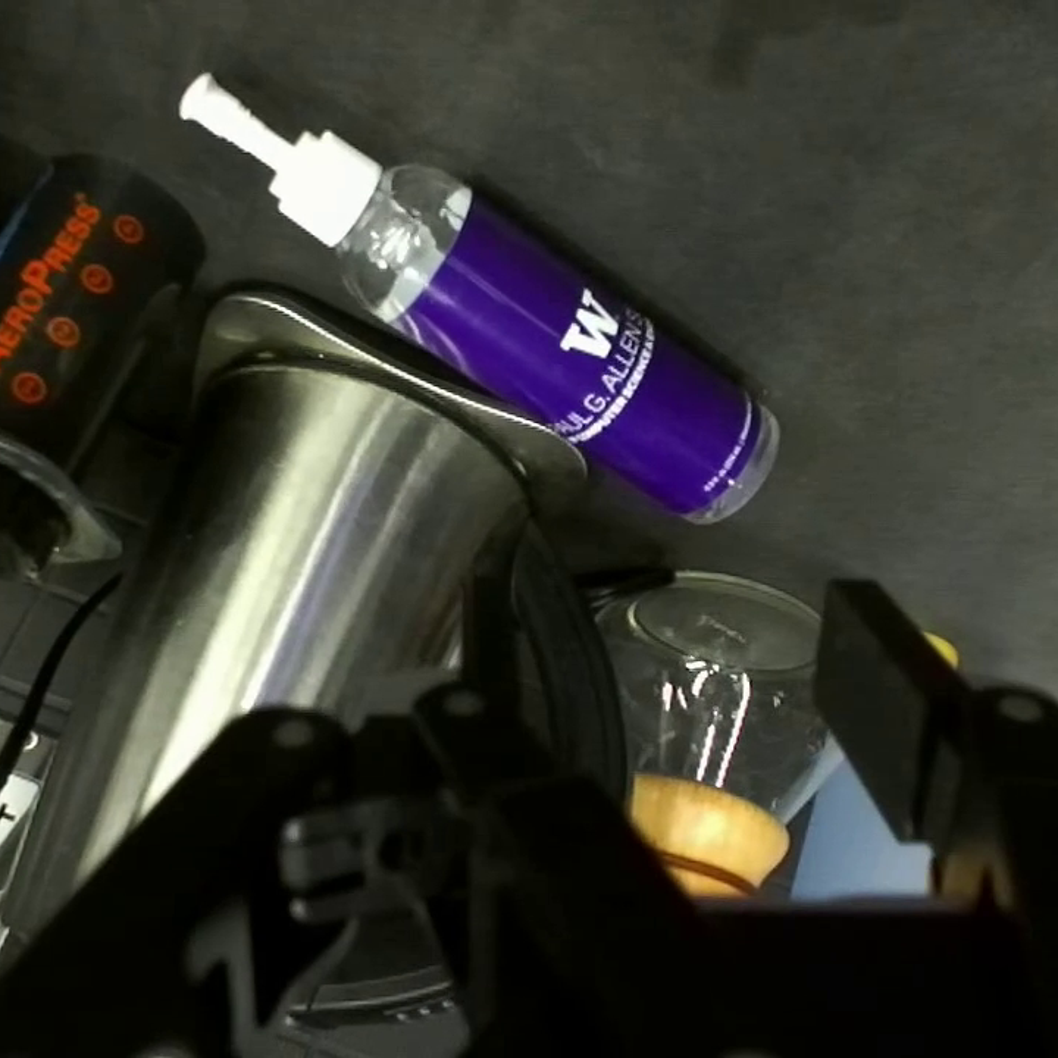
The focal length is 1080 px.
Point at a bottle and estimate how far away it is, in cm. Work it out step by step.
Location: (454, 276)
Edge pixels: (429, 350), (518, 227)
Span in pixels = √((518 - 429)² + (350 - 227)²) = 152 px
Physical span ≈ 4.4 cm
Depth = focal length × physical span / span in pixels = 1080 × 4.4 / 152 = 31.3 cm
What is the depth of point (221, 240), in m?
0.398
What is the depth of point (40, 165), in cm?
39.3
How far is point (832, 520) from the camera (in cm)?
42.7
